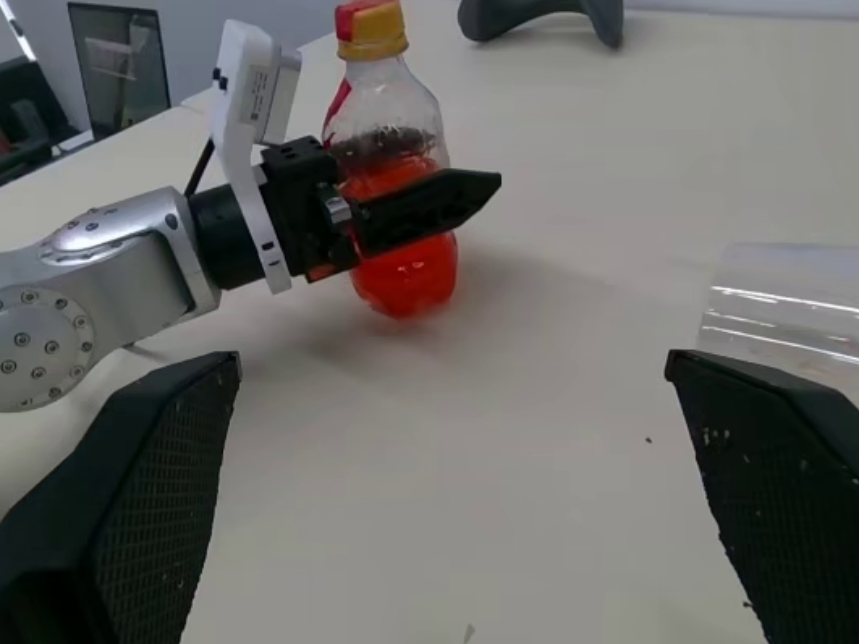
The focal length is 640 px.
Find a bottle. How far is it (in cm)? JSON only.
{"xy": [382, 131], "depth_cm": 29.1}
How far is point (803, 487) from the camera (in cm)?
7.1
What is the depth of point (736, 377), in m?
0.085
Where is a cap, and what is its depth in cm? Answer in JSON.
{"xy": [371, 23], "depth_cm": 27.0}
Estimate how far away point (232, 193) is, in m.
0.281
